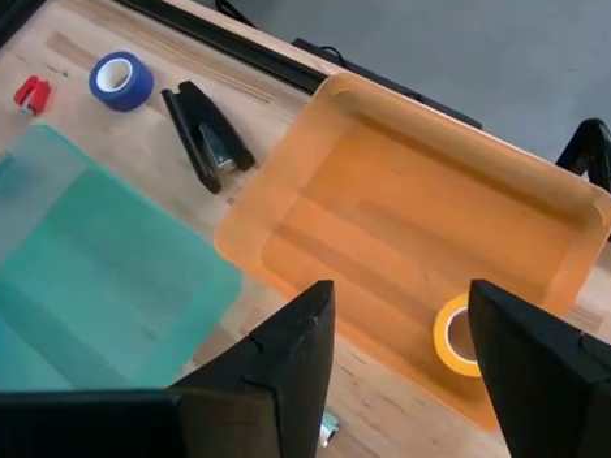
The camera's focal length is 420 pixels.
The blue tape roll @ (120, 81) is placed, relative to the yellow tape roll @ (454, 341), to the left in this shot.
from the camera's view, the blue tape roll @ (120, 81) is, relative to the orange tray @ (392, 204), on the left.
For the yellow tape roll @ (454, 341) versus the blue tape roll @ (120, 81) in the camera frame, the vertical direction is down.
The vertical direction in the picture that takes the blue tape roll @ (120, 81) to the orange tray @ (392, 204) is down.
